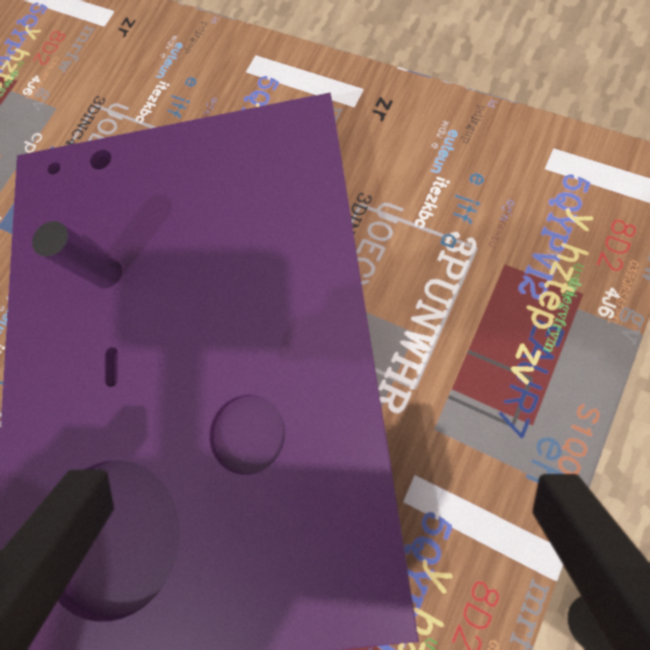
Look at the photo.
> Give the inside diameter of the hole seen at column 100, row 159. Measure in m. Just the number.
0.010
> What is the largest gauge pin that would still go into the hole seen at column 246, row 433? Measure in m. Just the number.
0.029
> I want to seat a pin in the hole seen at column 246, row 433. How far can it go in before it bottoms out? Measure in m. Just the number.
0.005
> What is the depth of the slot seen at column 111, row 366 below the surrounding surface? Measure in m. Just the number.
0.007
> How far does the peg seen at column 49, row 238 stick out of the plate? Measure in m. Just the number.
0.034
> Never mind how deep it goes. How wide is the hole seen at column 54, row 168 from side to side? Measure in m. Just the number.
0.006
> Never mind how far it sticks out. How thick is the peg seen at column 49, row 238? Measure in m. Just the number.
0.014
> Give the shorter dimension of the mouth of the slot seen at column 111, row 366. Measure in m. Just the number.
0.005
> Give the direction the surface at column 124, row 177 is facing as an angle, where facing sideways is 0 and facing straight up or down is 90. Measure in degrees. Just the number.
90
